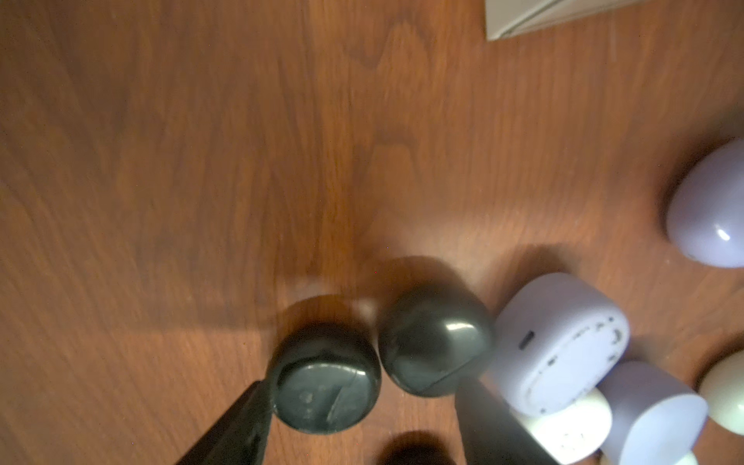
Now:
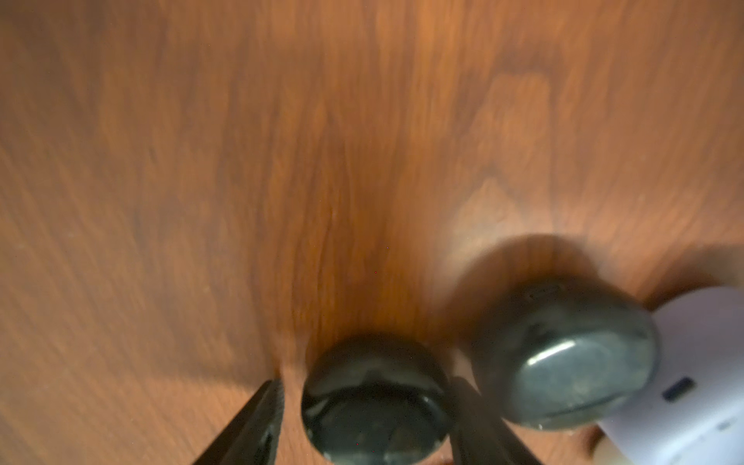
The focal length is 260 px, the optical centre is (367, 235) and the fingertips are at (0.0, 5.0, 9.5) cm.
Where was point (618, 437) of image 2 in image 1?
[497, 380]
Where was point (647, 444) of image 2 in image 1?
[512, 382]
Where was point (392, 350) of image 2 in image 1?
[335, 332]
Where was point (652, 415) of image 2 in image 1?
[513, 361]
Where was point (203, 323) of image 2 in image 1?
[187, 326]
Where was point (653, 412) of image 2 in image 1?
[514, 358]
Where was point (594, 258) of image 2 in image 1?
[466, 258]
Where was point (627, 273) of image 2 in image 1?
[493, 266]
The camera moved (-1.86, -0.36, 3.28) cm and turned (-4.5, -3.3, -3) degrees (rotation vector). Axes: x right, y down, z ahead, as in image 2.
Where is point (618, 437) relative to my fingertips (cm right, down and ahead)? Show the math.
Same point in image 1: (497, 380)
Lens distortion: small
With the camera's turn undone = (497, 380) rotated by (4.5, 3.3, 3) degrees = (503, 365)
Shift in x = 503 - 618 = -115 px
Pixels from centre = 503 - 367 = 136 px
Depth = (focal length × move right - pixels from centre × move ahead) / shift = (260 × (-1.86) - 136 × 3.28) / (-115) = (-483.6 - 446.08) / (-115) = -929.68 / (-115) = 8.1 cm
Right of the camera ≈ 7.9 cm
Down from the camera ≈ 5.9 cm
From the fingertips = (right, down, depth) - fingertips = (7.9, 5.9, 8.1) - (0.0, 5.0, 9.5) = (7.9, 0.9, -1.4) cm
Between the fingers? no
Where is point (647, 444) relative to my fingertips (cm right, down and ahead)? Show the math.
Same point in image 1: (512, 382)
Lens distortion: small
With the camera's turn undone = (512, 382) rotated by (4.5, 3.3, 3) degrees = (518, 368)
Shift in x = 518 - 647 = -129 px
Pixels from centre = 518 - 367 = 151 px
Depth = (focal length × move right - pixels from centre × move ahead) / shift = (260 × (-1.86) - 151 × 3.28) / (-129) = (-483.6 - 495.28) / (-129) = -978.88 / (-129) = 7.6 cm
Right of the camera ≈ 8.2 cm
Down from the camera ≈ 5.7 cm
From the fingertips = (right, down, depth) - fingertips = (8.2, 5.7, 7.6) - (0.0, 5.0, 9.5) = (8.2, 0.7, -1.9) cm
Between the fingers? no
